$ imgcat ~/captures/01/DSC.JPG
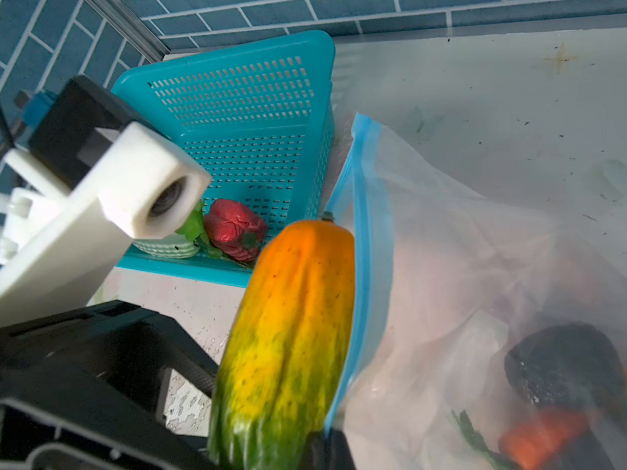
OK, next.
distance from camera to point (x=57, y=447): 3.2in.
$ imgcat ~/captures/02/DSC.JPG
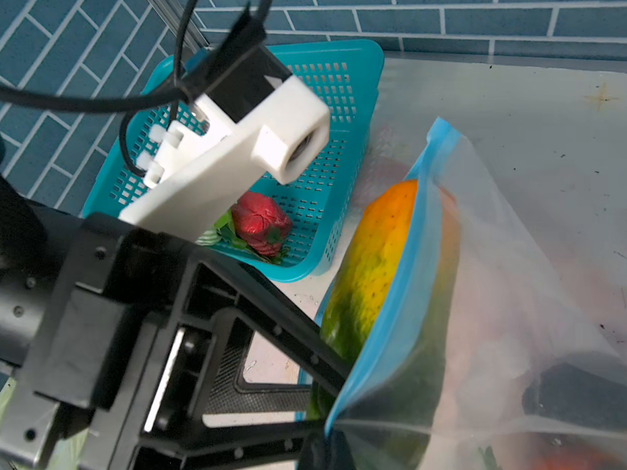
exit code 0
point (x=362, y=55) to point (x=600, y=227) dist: 11.2in.
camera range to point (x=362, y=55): 14.9in.
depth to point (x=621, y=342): 11.2in.
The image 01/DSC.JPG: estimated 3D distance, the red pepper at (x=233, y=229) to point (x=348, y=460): 13.3in.
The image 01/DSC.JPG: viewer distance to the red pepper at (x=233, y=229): 15.7in.
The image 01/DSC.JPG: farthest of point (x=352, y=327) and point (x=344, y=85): Point (x=344, y=85).
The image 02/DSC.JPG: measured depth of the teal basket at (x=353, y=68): 15.7in.
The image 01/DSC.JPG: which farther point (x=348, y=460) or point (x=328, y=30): Point (x=328, y=30).
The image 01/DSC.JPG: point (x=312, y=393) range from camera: 4.1in.
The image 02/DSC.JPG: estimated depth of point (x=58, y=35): 21.7in.
